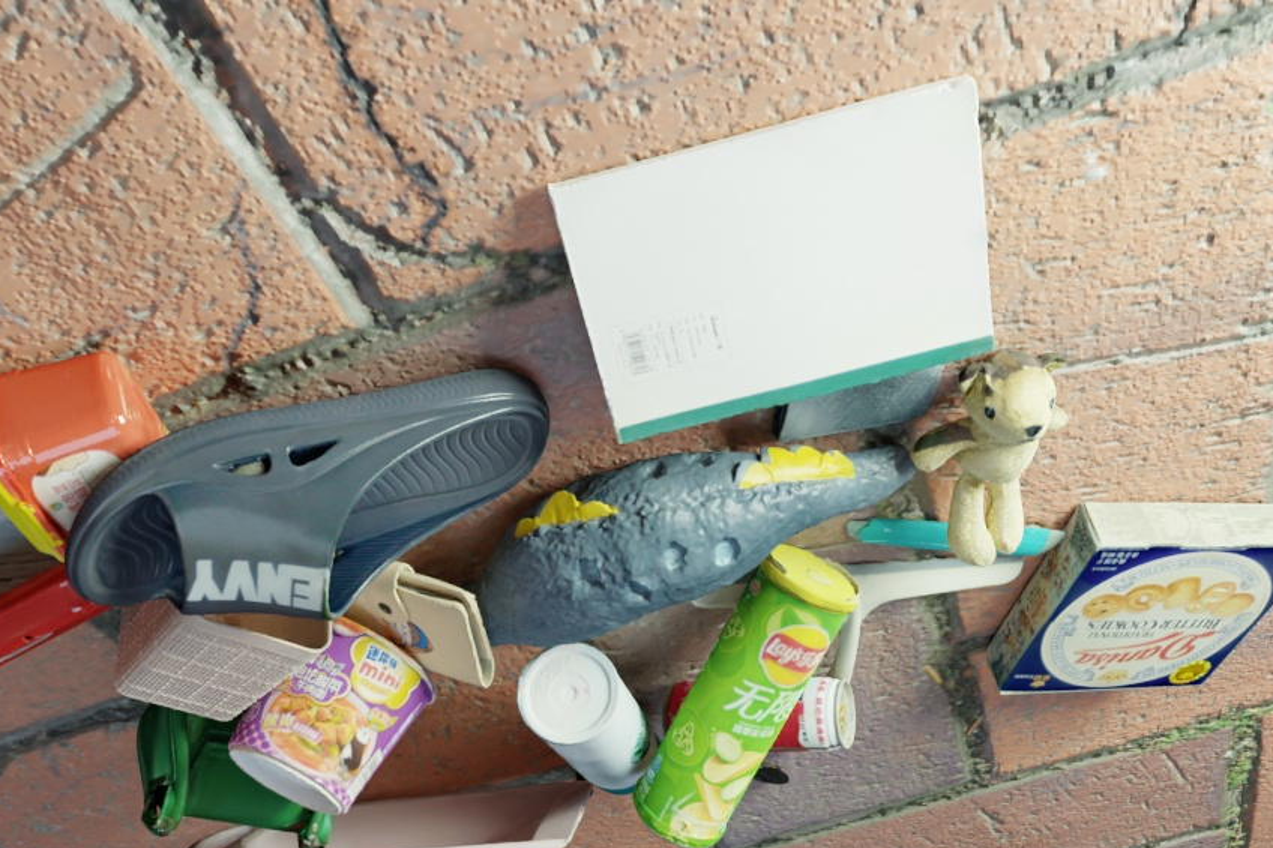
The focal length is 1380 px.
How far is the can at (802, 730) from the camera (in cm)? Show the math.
Edge pixels: (665, 713), (856, 713)
Physical size ≈ 14.0 cm
Apparent size = 856 − 665 = 191 px
Depth = focal length × physical size ÷ apparent size = 1380 × 14.0 ÷ 191 = 101.2 cm
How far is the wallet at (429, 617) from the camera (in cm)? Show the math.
Edge pixels: (365, 584), (495, 672)
Physical size ≈ 9.8 cm
Apparent size = √((495 − 365)² + (672 − 584)²) = 157 px
Depth = focal length × physical size ÷ apparent size = 1380 × 9.8 ÷ 157 = 86.1 cm
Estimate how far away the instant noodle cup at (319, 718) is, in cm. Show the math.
Edge pixels: (390, 642), (274, 793)
Physical size ≈ 12.1 cm
Apparent size = √((390 − 274)² + (793 − 642)²) = 190 px
Depth = focal length × physical size ÷ apparent size = 1380 × 12.1 ÷ 190 = 87.9 cm
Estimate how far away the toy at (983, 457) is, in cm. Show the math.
Edge pixels: (1045, 354), (965, 562)
Physical size ≈ 13.6 cm
Apparent size = √((1045 − 965)² + (562 − 354)²) = 223 px
Depth = focal length × physical size ÷ apparent size = 1380 × 13.6 ÷ 223 = 84.2 cm
